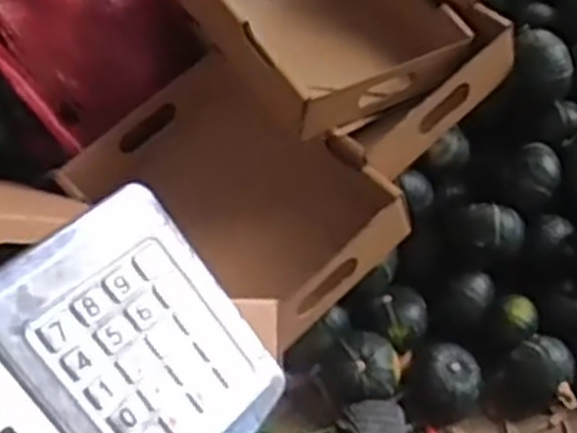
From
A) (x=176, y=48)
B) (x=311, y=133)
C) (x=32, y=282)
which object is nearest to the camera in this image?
(x=32, y=282)

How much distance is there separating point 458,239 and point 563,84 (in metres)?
0.201

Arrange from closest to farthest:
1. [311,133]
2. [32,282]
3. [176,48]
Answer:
[32,282] < [311,133] < [176,48]

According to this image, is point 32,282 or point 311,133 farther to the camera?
point 311,133

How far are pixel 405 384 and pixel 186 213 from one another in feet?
0.936

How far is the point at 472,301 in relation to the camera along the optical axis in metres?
0.898

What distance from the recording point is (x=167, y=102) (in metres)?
0.959

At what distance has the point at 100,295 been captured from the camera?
49.1 cm

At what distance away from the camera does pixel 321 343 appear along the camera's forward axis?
2.894ft

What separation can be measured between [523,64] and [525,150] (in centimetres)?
9.4

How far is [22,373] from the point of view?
0.461 metres

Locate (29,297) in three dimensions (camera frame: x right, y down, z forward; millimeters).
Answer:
(-132, 42, 471)

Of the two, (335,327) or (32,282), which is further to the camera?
(335,327)

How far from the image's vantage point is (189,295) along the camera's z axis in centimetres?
52.0

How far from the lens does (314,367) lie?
2.927 ft

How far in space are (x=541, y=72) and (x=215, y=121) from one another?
0.349 m

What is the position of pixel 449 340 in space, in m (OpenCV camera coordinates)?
(0.168, 0.129, 0.888)

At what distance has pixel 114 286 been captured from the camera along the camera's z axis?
49.7cm

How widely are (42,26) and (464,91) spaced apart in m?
0.438

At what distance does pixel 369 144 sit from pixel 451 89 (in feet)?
0.360

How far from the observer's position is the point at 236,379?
52.2 cm

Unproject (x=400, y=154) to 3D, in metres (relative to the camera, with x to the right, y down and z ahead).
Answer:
(0.113, -0.062, 0.861)
